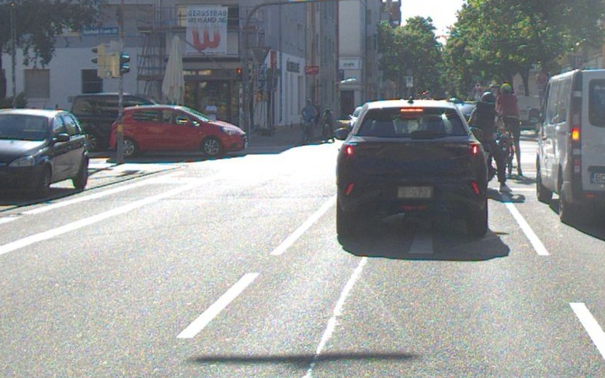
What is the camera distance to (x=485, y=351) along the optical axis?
7.60 meters

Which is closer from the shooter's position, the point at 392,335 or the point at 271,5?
the point at 392,335

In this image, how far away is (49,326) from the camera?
8.92 meters

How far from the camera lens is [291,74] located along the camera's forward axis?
6675 centimetres

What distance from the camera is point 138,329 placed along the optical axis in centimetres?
876

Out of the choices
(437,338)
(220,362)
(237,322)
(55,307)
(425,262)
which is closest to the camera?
(220,362)

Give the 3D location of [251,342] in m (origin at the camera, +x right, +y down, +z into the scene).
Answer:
(-0.32, 0.94, 8.07)

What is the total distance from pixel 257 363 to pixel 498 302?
8.51 ft

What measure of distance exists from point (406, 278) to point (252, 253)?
2497mm

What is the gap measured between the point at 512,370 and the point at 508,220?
878cm

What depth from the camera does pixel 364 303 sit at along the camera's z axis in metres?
9.41

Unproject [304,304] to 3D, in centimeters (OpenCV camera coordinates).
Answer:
(2, 84, 947)

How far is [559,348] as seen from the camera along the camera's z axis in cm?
777

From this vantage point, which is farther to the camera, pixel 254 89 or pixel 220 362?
pixel 254 89

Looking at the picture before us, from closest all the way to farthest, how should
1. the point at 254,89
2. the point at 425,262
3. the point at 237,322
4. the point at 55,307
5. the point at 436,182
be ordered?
the point at 237,322
the point at 55,307
the point at 425,262
the point at 436,182
the point at 254,89

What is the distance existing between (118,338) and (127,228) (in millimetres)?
7489

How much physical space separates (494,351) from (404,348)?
22.0 inches

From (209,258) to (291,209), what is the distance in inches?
214

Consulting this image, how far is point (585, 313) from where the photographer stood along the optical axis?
29.2 ft

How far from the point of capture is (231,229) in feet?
49.9

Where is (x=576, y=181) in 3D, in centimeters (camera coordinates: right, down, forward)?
(344, -8, 1520)

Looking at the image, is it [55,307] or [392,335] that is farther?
[55,307]

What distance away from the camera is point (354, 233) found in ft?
47.0
